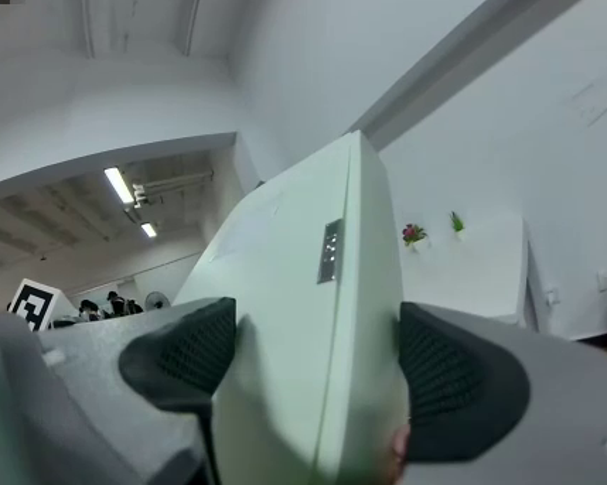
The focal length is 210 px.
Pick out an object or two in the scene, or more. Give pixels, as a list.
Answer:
- board [310, 389]

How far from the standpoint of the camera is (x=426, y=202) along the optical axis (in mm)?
985

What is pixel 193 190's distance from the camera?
4.576 metres

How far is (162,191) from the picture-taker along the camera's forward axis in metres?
3.377

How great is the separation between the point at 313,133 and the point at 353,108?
354mm

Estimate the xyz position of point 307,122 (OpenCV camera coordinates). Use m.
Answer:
(0.022, -0.758, 1.210)

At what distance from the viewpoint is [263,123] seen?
1.629 meters

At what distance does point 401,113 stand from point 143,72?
2179mm

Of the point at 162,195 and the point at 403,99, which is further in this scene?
the point at 162,195

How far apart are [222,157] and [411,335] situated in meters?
3.395

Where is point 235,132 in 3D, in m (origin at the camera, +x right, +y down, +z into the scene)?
(-0.623, -0.961, 1.690)

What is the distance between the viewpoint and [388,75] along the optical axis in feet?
2.295

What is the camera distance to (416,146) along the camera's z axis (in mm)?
908

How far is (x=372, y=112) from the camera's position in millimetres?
913

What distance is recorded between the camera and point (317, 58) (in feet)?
3.085

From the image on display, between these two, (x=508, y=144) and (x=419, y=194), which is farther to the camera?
(x=419, y=194)

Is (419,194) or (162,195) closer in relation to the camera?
(419,194)

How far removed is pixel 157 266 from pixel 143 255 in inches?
21.51
